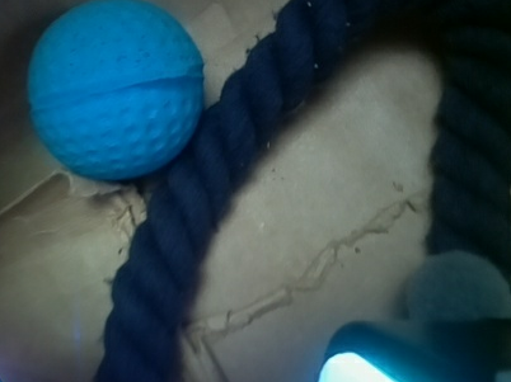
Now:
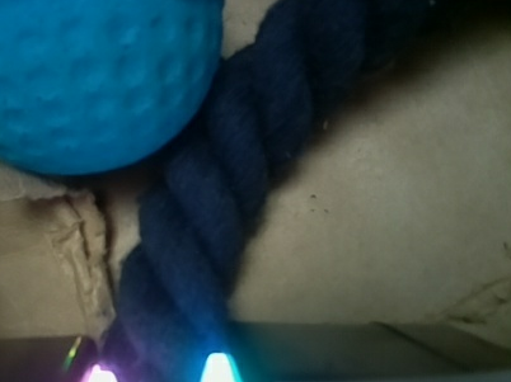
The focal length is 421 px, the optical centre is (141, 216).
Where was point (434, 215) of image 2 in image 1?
[347, 171]
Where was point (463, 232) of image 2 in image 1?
[366, 179]
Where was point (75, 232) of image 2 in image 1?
[126, 212]
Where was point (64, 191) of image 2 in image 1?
[119, 186]
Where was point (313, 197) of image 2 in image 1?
[273, 170]
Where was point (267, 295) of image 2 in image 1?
[254, 234]
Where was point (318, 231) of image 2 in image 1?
[279, 191]
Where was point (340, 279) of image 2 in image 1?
[296, 218]
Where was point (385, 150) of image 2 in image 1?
[313, 136]
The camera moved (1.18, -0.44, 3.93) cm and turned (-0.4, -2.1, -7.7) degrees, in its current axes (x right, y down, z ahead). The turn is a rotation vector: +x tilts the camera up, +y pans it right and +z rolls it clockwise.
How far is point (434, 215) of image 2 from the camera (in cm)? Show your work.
Match in image 1: (347, 171)
Lens distortion: too large to triangulate
Estimated depth ≈ 6.0 cm
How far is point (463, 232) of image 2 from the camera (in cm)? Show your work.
Match in image 1: (366, 179)
Lens distortion: too large to triangulate
Estimated depth ≈ 5.9 cm
